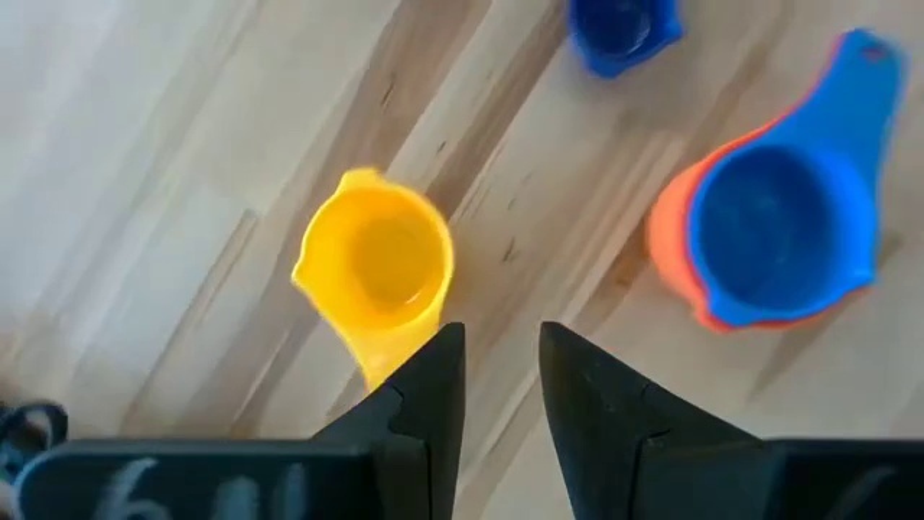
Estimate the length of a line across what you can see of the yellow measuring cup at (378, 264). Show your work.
Physical span ~ 7.4 cm
Endpoints: (322, 315), (438, 211)
Span in the image = sqrt((438 - 322)**2 + (315 - 211)**2) = 156 px
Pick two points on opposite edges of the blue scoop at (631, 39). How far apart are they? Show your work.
Physical span ~ 5.1 cm
Endpoints: (573, 39), (676, 39)
Span in the image = 676 - 573 = 103 px
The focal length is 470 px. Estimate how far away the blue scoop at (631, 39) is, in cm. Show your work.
Distance = focal length * physical span / span in the image = 470 * 5.1 / 103 = 23.3 cm
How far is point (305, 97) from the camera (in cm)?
26.1
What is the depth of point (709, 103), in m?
0.254
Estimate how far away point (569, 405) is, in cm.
8.4
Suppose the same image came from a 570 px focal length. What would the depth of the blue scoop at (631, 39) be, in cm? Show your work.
Distance = focal length * physical span / span in the image = 570 * 5.1 / 103 = 28.2 cm
